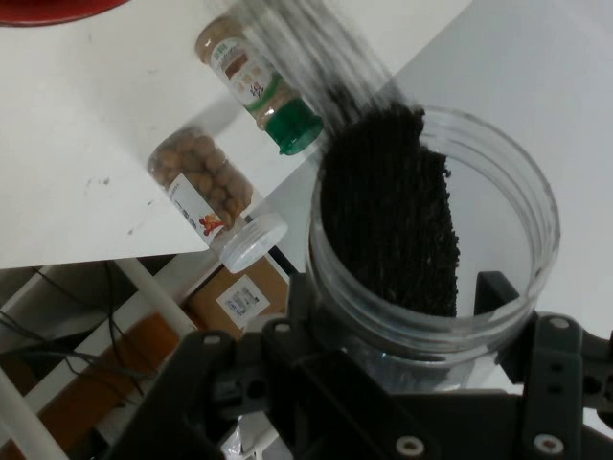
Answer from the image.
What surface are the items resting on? A white tabletop
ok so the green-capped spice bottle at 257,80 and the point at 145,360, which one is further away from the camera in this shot point at 145,360
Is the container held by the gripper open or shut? Open
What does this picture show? A black robotic gripper holds a clear container with dark, crumbly material in it, near a white table with other items on it.
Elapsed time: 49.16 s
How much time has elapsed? The elapsed time is 49.16 seconds.
